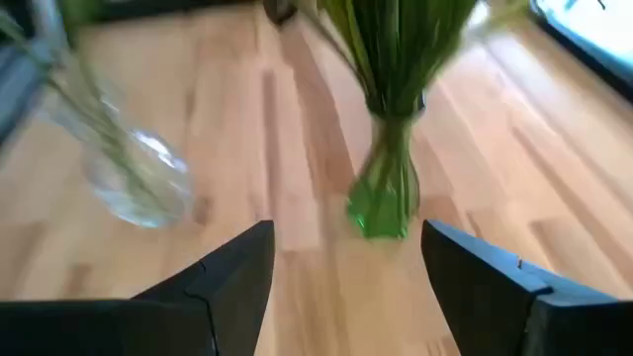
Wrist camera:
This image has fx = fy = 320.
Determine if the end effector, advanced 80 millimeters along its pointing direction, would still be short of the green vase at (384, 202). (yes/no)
Yes.
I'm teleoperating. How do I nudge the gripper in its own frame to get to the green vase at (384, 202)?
37 millimeters to the right, then 52 millimeters down, then 138 millimeters forward.
